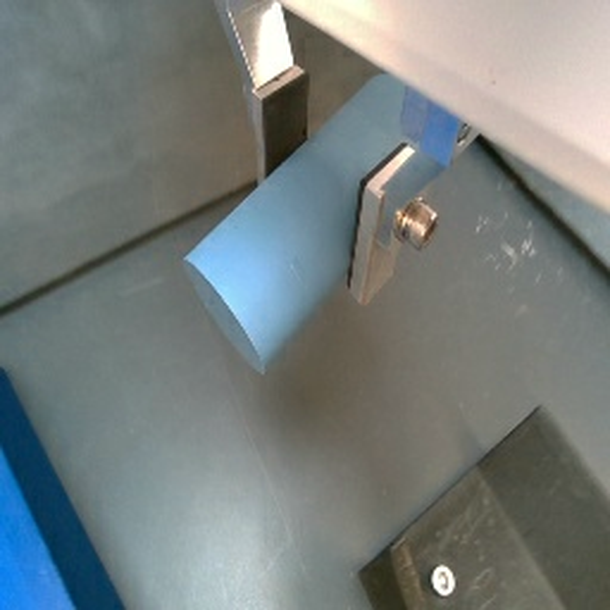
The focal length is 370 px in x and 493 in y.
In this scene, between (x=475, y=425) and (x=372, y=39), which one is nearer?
(x=372, y=39)

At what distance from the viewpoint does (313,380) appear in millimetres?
228

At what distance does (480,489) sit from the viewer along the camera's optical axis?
195mm

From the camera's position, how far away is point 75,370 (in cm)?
23.0

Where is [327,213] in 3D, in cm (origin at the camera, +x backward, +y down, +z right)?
(-13.1, -2.5, 1.0)

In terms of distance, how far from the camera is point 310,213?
0.13 metres

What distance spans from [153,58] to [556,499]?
11.90 inches

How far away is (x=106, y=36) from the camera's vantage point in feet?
0.78

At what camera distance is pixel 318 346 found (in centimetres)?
23.7

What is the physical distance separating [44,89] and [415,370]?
0.27 meters

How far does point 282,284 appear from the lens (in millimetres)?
123

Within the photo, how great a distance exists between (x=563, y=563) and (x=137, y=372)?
0.24 metres

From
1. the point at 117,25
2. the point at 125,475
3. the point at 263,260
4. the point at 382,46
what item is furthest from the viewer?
the point at 117,25

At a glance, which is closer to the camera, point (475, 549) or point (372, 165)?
point (372, 165)

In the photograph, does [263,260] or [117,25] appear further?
[117,25]

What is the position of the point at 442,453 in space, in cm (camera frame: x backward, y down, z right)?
(-20.9, 6.2, 8.1)

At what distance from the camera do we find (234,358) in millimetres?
234

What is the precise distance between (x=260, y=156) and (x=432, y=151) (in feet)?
0.23

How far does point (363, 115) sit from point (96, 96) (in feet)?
0.62

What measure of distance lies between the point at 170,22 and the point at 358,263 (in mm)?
207

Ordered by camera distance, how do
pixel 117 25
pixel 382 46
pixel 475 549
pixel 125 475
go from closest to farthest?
1. pixel 382 46
2. pixel 475 549
3. pixel 125 475
4. pixel 117 25

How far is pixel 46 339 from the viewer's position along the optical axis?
0.785 ft

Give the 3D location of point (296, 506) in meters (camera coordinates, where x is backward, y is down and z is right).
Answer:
(-0.198, 0.079, -0.001)
